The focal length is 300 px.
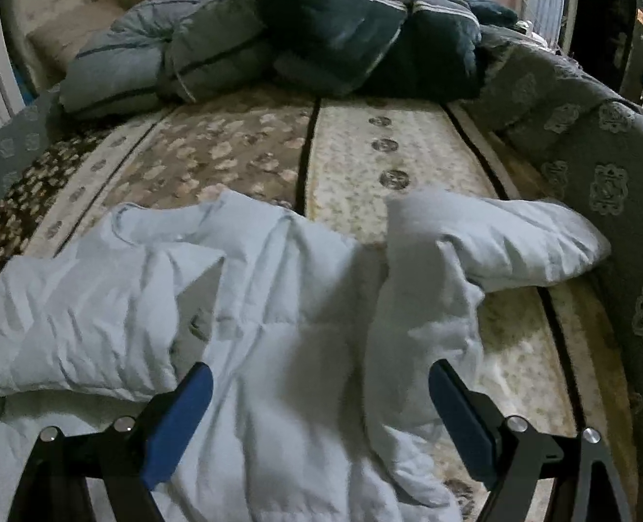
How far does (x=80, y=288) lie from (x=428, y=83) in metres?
0.755

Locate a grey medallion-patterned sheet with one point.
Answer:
(629, 194)

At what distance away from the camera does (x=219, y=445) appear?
169mm

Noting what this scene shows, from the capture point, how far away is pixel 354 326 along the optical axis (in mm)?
240

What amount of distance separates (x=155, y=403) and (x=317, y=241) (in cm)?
22.5

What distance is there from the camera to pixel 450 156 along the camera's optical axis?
463 mm

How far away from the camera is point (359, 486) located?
14.2cm

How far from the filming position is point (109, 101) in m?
0.671

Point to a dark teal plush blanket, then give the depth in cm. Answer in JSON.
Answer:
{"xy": [347, 24], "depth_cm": 51.0}

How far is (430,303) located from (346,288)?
0.119 metres

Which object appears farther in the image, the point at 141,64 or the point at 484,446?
the point at 141,64

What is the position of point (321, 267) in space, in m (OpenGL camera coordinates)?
(0.000, -0.006, -0.269)

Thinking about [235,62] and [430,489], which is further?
[235,62]

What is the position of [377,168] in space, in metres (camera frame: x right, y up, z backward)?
(0.087, 0.145, -0.450)

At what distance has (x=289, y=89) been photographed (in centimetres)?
68.5

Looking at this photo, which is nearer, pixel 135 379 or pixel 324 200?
pixel 135 379

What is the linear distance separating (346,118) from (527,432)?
619 mm

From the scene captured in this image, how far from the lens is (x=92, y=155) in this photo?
592 millimetres

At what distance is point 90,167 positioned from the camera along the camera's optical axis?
54.8 cm
